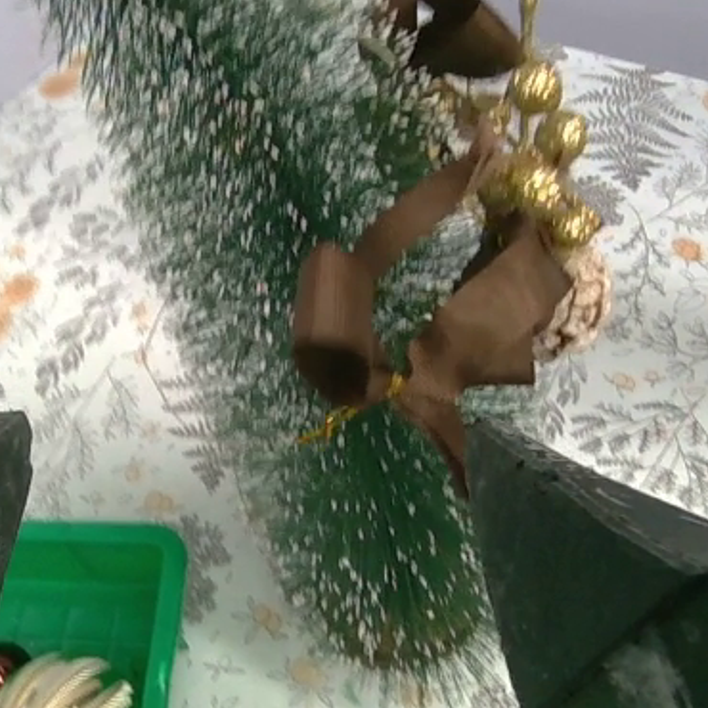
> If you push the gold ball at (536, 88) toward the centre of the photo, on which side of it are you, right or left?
right
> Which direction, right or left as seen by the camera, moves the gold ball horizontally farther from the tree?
right
